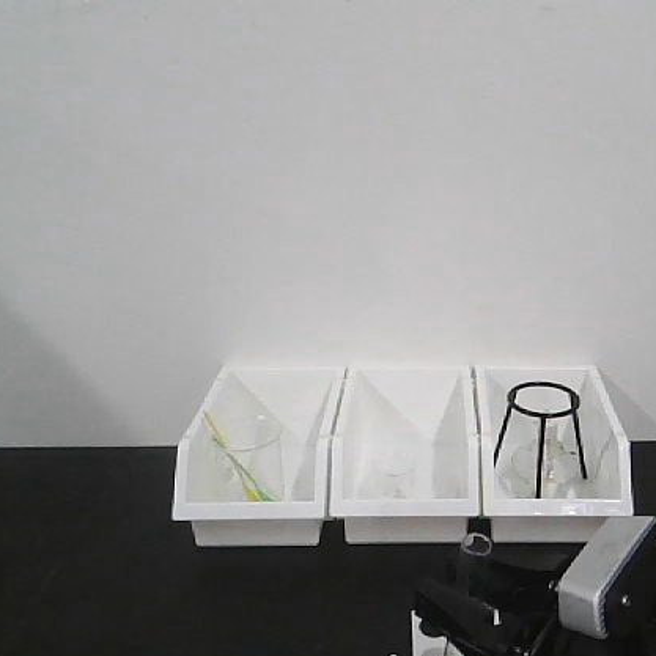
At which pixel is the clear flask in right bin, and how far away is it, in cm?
(518, 472), 94.1 cm
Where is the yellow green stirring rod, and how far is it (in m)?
(252, 486), 0.901 m
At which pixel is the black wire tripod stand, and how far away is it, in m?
(513, 406), 0.981 m
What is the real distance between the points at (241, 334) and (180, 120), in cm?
25.4
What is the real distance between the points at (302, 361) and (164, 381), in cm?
18.1
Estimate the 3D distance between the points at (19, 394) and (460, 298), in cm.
57.7
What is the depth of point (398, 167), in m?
0.879
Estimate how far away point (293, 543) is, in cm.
82.4
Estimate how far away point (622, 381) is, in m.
0.987
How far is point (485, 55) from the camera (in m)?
0.831
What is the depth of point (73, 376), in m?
0.983
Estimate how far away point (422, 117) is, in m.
0.856
